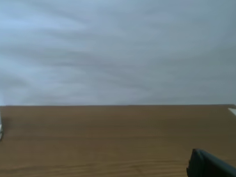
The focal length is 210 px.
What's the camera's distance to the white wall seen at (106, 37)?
22.9 in

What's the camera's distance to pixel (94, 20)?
22.0 in

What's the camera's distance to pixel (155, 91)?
26.6 in

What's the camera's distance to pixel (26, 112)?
21.9 in

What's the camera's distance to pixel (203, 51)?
26.1 in

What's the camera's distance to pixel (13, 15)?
20.0 in

